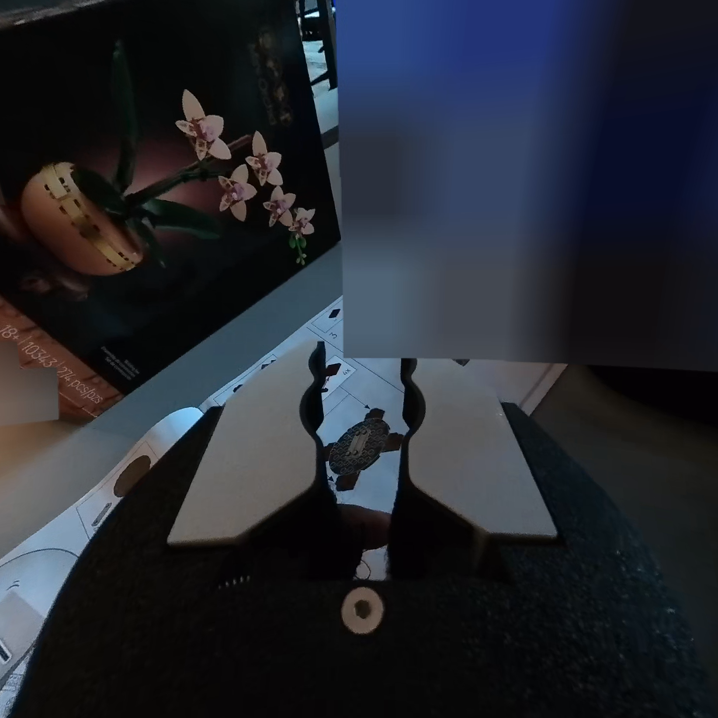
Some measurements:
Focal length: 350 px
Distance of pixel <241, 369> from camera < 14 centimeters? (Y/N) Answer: N
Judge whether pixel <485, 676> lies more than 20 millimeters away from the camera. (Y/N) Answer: Y
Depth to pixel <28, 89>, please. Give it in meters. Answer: Around 0.167 meters
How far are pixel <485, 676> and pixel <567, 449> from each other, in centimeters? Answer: Around 18.7 centimeters
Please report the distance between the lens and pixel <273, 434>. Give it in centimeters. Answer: Around 8.5 centimeters
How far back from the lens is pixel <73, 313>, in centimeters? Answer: Around 22.1 centimeters
